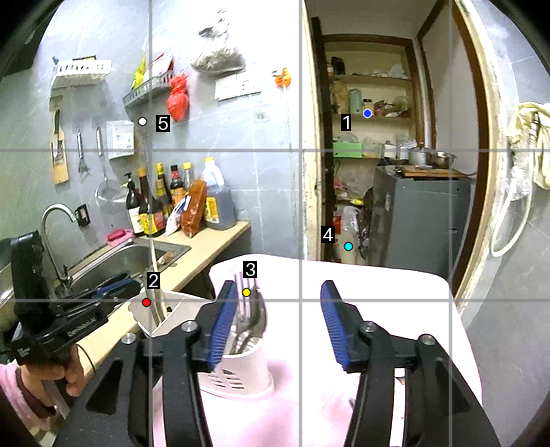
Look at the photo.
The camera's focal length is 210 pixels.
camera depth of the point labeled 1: 1506 millimetres.
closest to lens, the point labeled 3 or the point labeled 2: The point labeled 3.
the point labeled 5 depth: 760 millimetres.
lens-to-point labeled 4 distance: 1620 millimetres.
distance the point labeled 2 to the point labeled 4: 1575 millimetres.
